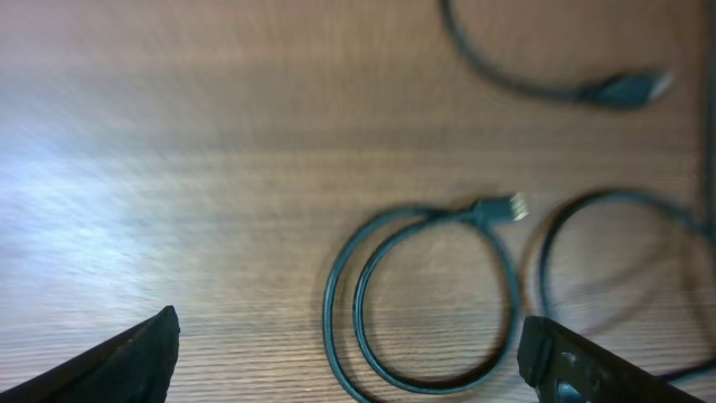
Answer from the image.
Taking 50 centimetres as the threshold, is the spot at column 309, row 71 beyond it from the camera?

no

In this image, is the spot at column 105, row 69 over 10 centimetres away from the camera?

yes

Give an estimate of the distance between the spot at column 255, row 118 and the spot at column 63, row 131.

I'd say 11.1 centimetres.

